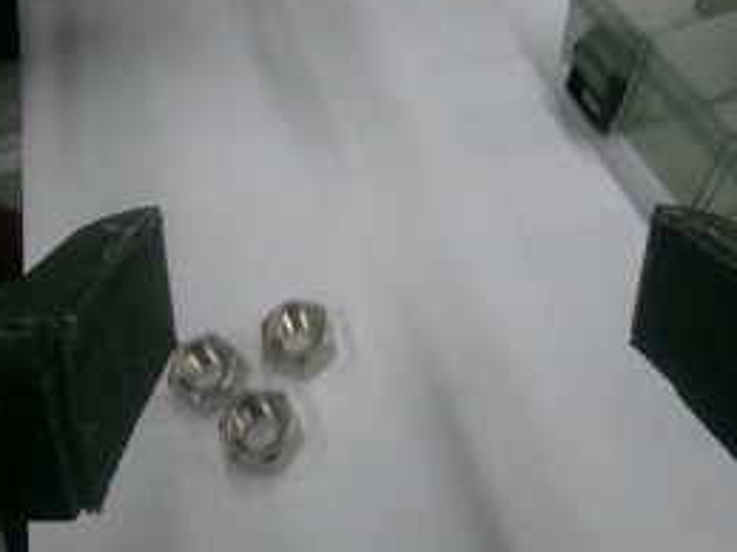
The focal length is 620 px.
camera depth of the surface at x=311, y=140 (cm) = 24.9
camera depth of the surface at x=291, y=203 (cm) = 23.2
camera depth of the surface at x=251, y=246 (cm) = 22.3
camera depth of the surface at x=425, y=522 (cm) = 16.7
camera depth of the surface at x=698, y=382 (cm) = 8.7
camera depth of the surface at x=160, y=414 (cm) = 19.1
